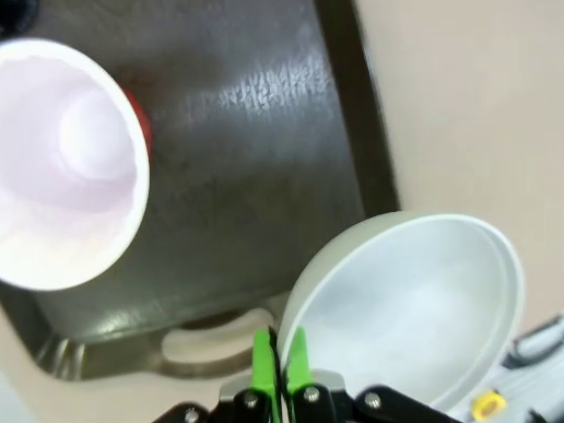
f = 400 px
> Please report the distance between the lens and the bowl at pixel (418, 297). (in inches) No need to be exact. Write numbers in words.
Six inches.
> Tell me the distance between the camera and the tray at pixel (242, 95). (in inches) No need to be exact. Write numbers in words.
Nine inches.
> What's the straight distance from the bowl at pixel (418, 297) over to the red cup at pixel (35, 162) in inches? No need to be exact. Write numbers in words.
Eight inches.
